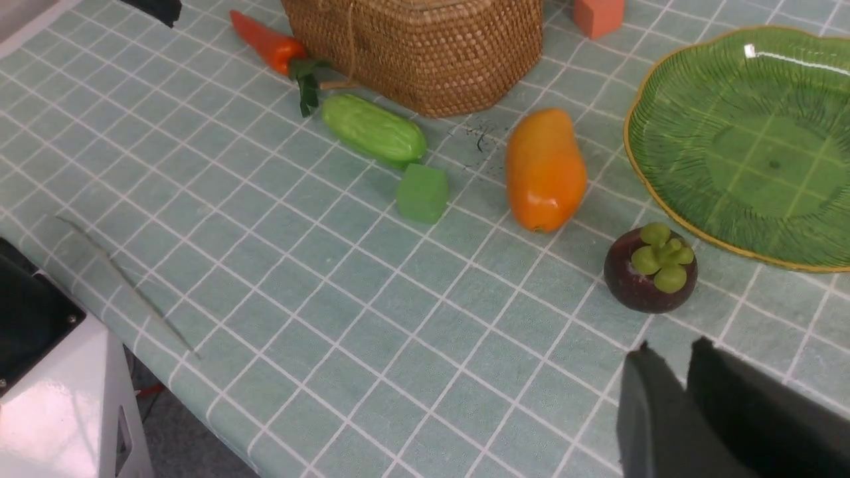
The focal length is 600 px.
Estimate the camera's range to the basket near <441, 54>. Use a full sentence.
Looking through the camera, the basket near <441, 54> is about 20.3 inches away.
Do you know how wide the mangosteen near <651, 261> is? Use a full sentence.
The real-world width of the mangosteen near <651, 261> is close to 2.5 inches.
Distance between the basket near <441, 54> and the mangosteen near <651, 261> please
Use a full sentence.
The vector from the basket near <441, 54> to the mangosteen near <651, 261> has a length of 9.7 inches.
